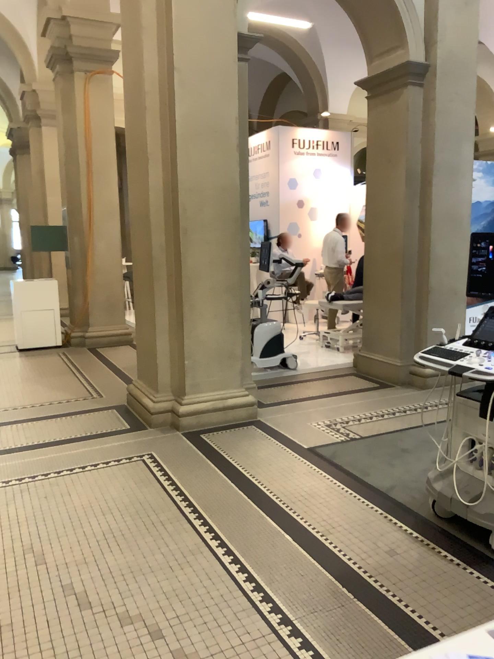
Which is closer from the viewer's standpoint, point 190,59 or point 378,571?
point 378,571

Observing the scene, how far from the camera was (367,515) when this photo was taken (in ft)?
10.1

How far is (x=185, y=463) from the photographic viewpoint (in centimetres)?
382

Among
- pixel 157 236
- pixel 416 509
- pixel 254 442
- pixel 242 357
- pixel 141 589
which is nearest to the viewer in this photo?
pixel 141 589

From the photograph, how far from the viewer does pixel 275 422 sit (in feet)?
15.1

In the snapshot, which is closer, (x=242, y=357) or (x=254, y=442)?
(x=254, y=442)

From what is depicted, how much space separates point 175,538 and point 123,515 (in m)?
0.41

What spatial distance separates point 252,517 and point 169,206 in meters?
2.46

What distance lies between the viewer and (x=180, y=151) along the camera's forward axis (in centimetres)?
427

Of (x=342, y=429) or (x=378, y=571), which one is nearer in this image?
(x=378, y=571)

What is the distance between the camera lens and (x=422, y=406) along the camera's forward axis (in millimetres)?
4938

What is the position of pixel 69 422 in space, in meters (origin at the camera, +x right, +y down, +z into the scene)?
(-1.51, 0.80, 4.64)

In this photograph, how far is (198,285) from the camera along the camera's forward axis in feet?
14.8

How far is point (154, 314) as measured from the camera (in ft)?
15.5

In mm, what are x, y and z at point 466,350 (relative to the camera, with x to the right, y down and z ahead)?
(1092, 113, 2762)

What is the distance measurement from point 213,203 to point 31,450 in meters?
2.36

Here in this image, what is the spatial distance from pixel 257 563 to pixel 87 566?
0.81 metres

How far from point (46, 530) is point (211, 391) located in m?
1.97

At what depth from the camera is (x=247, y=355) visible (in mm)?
4816

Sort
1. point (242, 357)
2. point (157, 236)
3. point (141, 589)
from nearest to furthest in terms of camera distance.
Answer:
point (141, 589) < point (157, 236) < point (242, 357)

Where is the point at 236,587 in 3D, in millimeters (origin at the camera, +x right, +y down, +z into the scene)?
(-51, 1160, 2463)

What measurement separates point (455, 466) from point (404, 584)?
773 millimetres

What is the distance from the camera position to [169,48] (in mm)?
4164
